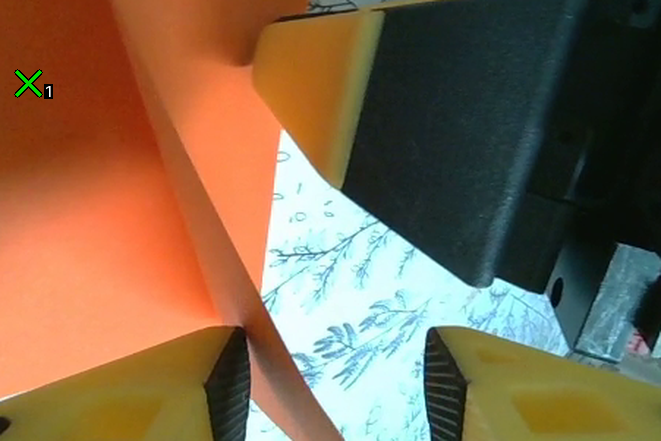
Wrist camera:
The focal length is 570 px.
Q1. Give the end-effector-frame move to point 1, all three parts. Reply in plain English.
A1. Estimate: 5.6 cm to the left, 3.7 cm up and 2.7 cm forward.

